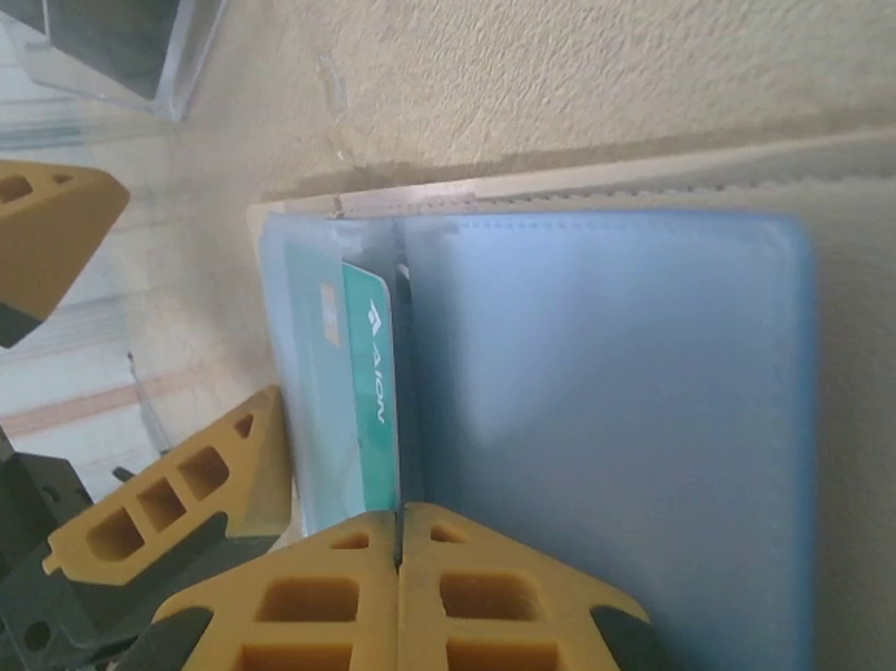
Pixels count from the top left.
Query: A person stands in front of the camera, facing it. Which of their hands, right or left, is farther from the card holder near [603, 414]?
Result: Right.
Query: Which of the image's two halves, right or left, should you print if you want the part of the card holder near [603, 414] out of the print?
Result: Left.
